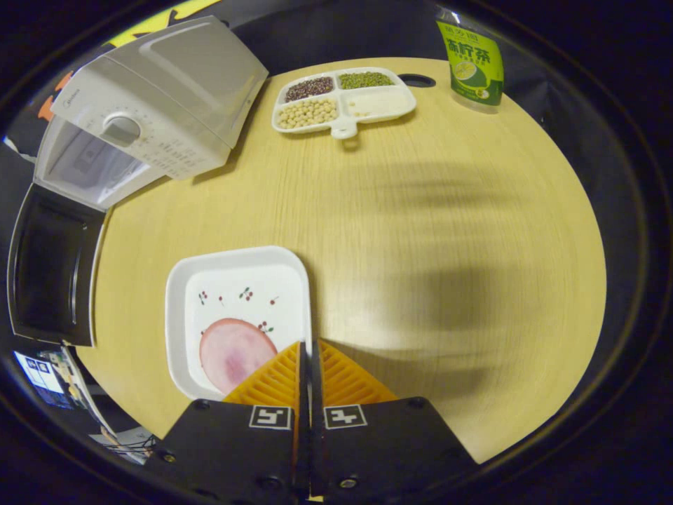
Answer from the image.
[request] between the spot at pixel column 168, row 287 and the spot at pixel column 355, row 346 which is further from camera
A) the spot at pixel column 355, row 346
B) the spot at pixel column 168, row 287
[reply] B) the spot at pixel column 168, row 287
[request] between the spot at pixel column 186, row 378 and the spot at pixel column 243, row 165 which is further from camera
A) the spot at pixel column 186, row 378
B) the spot at pixel column 243, row 165
[reply] B) the spot at pixel column 243, row 165
[request] between the spot at pixel column 347, row 275 and the spot at pixel column 147, row 339 which is further from camera
A) the spot at pixel column 347, row 275
B) the spot at pixel column 147, row 339
[reply] B) the spot at pixel column 147, row 339
[request] How far are the spot at pixel column 243, row 165 and the spot at pixel column 347, row 275 from each other?
A) 7.8 cm
B) 17.2 cm
[reply] B) 17.2 cm
[request] Camera distance of the spot at pixel column 195, row 158?
A) 63.3 cm
B) 17.2 cm
C) 33.0 cm
[reply] B) 17.2 cm
[request] Measure how far the spot at pixel column 168, row 287 and the spot at pixel column 186, row 378 are from each other.
A) 10.6 cm
B) 5.2 cm
C) 21.4 cm
[reply] A) 10.6 cm
[request] What's the spatial distance between the spot at pixel column 355, row 346 and the spot at pixel column 195, row 158?
A) 10.7 cm
B) 23.5 cm
C) 4.9 cm
D) 2.2 cm
[reply] B) 23.5 cm
